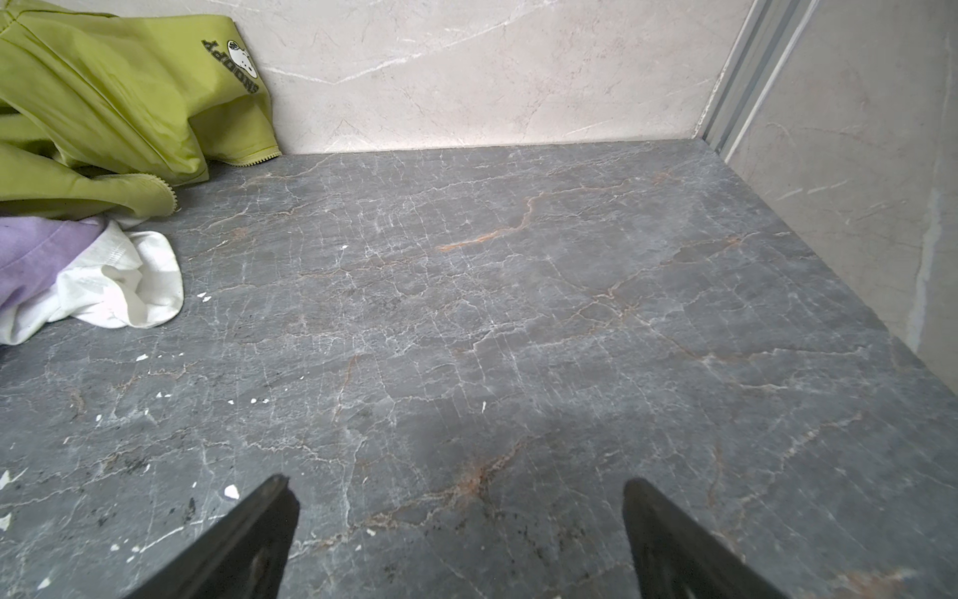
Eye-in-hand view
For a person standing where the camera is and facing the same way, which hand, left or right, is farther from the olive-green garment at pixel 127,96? right
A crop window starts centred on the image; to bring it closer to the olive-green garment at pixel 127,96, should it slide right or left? left
